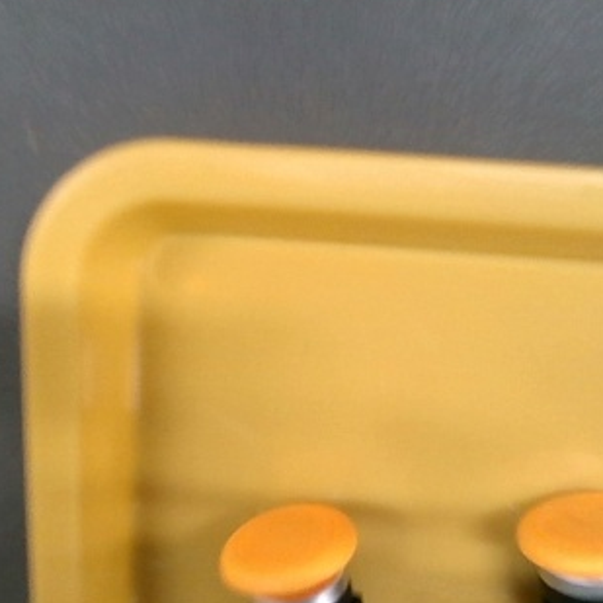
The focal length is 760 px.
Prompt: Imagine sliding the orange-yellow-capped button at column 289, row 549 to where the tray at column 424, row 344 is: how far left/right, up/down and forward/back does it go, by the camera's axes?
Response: 1.6 in right, 2.3 in up, 0.4 in forward.

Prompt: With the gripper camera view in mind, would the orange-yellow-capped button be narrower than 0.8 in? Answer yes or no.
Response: No.

